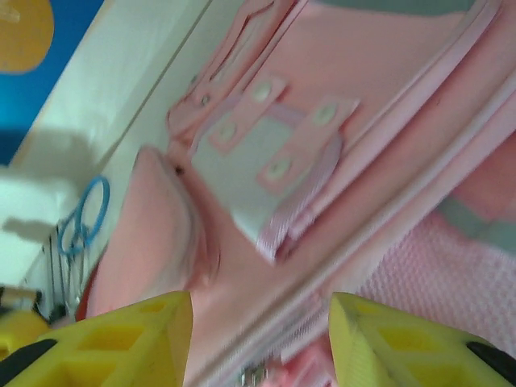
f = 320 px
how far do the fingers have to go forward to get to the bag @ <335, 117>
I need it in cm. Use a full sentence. The forward offset of the bag @ <335, 117> from the gripper's fingertips along the gripper's axis is 7.9 cm.
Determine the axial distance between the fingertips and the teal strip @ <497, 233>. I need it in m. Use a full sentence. In the pointing direction, the distance still to close between the jaws and the teal strip @ <497, 233> is 0.024 m.
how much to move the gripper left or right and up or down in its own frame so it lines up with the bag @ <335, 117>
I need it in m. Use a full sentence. To line the gripper up with the bag @ <335, 117> in its own frame, it should move 0.035 m right and 0.038 m up.
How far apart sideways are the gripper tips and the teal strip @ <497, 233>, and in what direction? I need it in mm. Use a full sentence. With respect to the gripper tips, the lateral displacement of the teal strip @ <497, 233> is 83 mm right.
